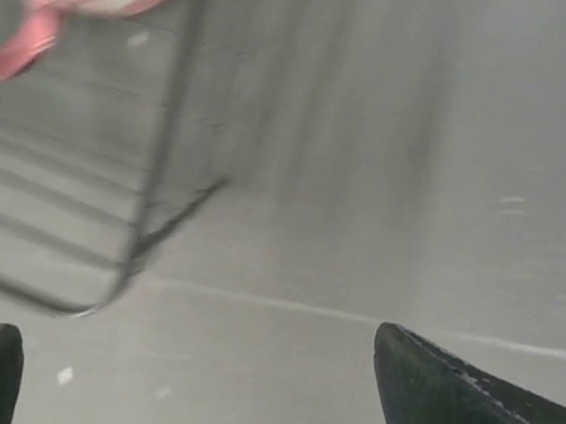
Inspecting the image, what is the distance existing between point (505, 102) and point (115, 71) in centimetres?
17.4

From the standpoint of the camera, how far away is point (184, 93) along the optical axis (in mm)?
277

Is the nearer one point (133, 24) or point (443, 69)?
point (443, 69)

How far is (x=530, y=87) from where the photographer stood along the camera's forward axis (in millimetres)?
245

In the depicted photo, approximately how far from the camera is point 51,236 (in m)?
0.307

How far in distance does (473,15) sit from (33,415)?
1.007 ft

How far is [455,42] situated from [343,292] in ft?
0.374

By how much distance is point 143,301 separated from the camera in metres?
0.299

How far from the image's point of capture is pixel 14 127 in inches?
11.92

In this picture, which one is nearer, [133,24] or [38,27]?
[38,27]

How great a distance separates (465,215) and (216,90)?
4.81 inches

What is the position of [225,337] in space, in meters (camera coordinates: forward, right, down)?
(0.290, -0.029, 0.063)

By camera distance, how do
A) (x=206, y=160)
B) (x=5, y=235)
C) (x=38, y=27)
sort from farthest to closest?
(x=5, y=235), (x=206, y=160), (x=38, y=27)

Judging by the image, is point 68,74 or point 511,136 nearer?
point 511,136

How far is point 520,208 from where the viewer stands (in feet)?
0.823

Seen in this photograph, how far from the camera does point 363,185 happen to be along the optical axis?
26.4 cm

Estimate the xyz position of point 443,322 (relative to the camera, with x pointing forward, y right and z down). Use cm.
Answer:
(26.4, 6.9, 4.9)

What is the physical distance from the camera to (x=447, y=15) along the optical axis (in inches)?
9.76

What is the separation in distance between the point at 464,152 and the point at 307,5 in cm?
9.0

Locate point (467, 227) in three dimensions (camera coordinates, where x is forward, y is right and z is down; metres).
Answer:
(0.257, 0.076, 0.007)

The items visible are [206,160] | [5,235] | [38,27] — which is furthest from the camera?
[5,235]

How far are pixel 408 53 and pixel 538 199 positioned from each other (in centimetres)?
7.8

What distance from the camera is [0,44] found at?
297 millimetres
